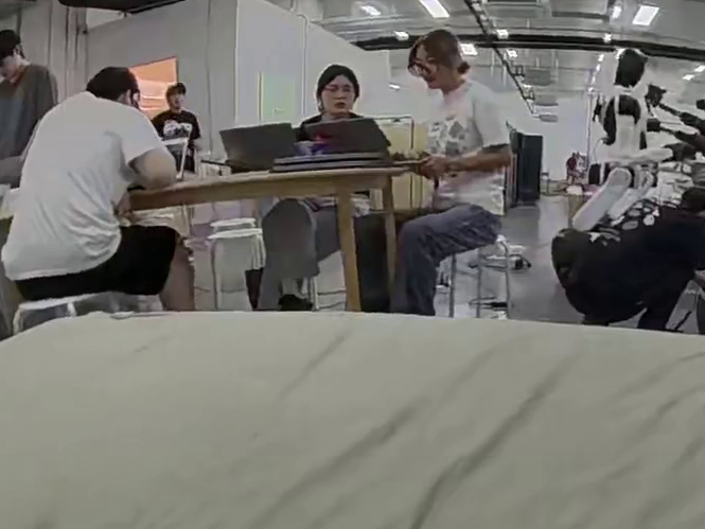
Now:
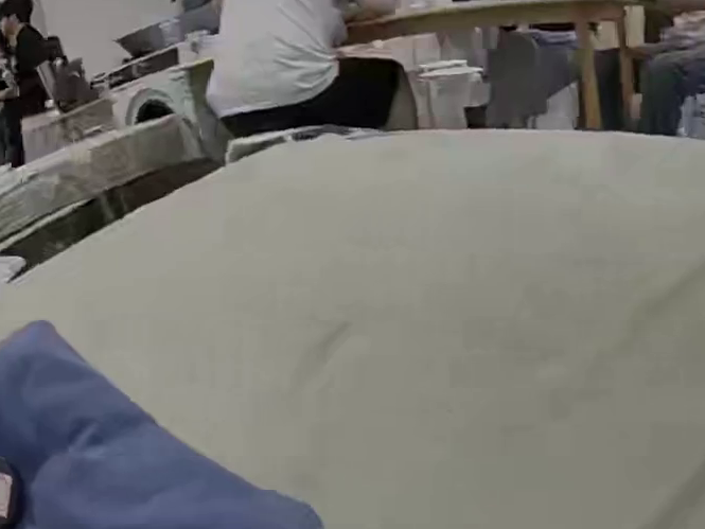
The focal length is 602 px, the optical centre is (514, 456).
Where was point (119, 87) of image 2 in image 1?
out of view
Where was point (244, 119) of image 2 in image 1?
[34, 284]
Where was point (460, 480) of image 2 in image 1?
out of view
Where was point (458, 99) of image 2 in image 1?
[241, 260]
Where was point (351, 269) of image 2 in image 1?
[70, 467]
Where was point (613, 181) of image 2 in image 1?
[309, 369]
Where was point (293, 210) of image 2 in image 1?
[43, 400]
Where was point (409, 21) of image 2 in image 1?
[187, 192]
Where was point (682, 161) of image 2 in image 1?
[382, 341]
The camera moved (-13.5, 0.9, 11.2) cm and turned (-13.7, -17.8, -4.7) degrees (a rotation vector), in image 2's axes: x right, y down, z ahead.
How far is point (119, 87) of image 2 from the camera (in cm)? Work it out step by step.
In image 1: out of view, so can't triangulate
Estimated depth ~ 200.8 cm
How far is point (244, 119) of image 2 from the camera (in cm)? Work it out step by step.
In image 1: (34, 284)
Lens distortion: too large to triangulate
Estimated depth ~ 151.6 cm
